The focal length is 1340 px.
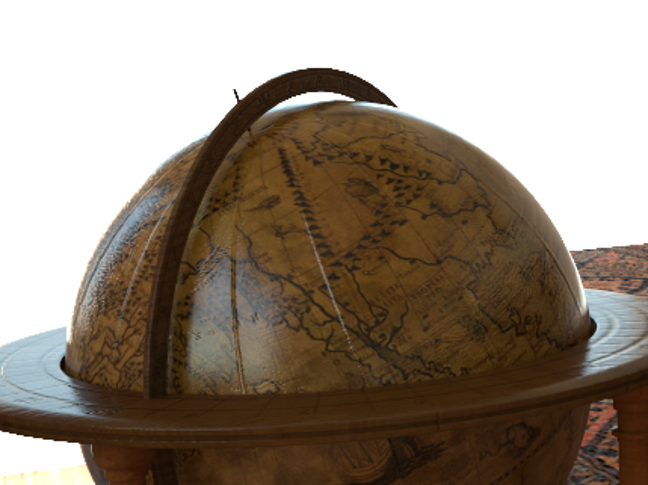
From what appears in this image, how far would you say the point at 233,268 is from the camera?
1967 mm

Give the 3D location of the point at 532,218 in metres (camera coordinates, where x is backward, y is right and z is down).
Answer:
(-2.16, 0.34, -0.04)

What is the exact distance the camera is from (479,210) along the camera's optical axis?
206 centimetres

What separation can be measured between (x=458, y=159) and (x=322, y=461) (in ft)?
1.78

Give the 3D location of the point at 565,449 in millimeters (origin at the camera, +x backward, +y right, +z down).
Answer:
(-2130, 391, 334)

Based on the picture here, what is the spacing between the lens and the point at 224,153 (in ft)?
6.83

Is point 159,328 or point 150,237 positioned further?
point 150,237

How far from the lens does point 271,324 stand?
1.93 meters

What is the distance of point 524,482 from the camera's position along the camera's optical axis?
2054mm

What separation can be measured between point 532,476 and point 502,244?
1.21 feet

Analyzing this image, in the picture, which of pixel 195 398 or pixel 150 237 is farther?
pixel 150 237

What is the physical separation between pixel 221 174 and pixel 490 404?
59 centimetres

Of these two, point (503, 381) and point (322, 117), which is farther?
point (322, 117)

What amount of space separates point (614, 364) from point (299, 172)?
549 mm

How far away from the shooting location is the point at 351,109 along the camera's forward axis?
220 centimetres

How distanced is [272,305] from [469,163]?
427 millimetres

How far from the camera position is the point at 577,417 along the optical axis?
84.5 inches

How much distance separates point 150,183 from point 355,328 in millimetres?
473

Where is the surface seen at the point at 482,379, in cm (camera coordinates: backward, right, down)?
(-189, 23, 20)

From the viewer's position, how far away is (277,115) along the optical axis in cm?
219

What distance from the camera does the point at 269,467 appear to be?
193 centimetres
